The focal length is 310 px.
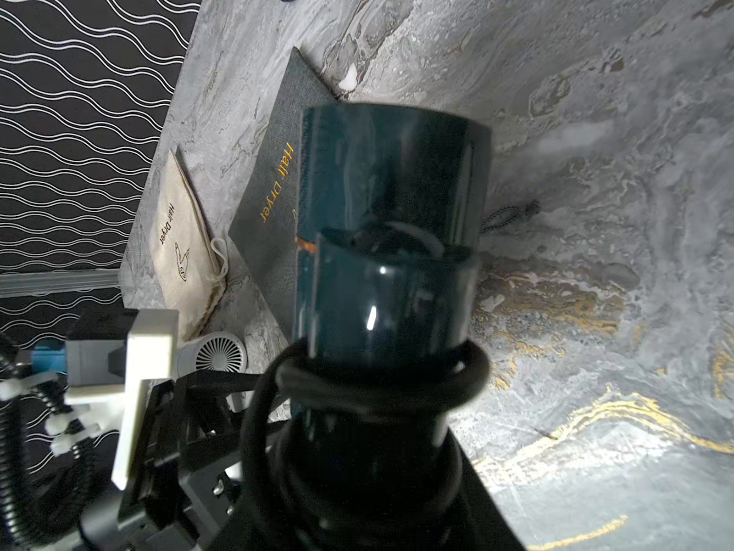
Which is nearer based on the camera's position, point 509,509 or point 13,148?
point 509,509

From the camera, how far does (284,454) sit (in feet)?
0.22

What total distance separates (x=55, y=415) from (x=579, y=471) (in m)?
0.29

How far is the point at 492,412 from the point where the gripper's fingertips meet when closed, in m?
0.14

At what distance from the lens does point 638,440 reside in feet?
0.50

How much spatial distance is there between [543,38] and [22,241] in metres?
0.98

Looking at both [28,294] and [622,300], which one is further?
[28,294]

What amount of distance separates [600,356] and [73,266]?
1.07 m

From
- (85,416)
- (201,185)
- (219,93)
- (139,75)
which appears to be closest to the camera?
(85,416)

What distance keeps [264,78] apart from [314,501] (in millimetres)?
385

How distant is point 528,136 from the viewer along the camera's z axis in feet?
0.57

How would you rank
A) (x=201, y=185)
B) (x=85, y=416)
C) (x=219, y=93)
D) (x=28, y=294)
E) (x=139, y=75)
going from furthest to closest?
(x=28, y=294), (x=139, y=75), (x=201, y=185), (x=219, y=93), (x=85, y=416)

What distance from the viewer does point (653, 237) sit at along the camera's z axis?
14.4cm

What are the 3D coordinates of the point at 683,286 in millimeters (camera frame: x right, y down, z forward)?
(145, 5, 138)

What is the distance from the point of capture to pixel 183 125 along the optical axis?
490mm

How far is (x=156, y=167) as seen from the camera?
574 mm

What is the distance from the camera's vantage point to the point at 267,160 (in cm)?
34.5

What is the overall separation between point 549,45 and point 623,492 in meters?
0.23

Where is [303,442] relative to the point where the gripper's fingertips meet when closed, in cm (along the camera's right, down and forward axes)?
(-1.6, -1.7, -3.1)

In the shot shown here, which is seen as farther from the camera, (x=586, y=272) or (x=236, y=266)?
(x=236, y=266)

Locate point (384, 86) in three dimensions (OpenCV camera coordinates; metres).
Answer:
(0.014, -0.137, 0.236)

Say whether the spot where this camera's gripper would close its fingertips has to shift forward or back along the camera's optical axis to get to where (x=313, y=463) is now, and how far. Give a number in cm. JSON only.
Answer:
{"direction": "back", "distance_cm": 3.3}

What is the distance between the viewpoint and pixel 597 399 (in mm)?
163

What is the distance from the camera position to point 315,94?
0.29 m

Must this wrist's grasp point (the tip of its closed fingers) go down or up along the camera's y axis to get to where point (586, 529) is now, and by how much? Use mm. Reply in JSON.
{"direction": "down", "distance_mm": 82}

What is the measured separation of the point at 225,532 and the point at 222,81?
0.47 meters

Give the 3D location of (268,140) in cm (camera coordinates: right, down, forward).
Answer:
(-10.9, -13.9, 34.1)
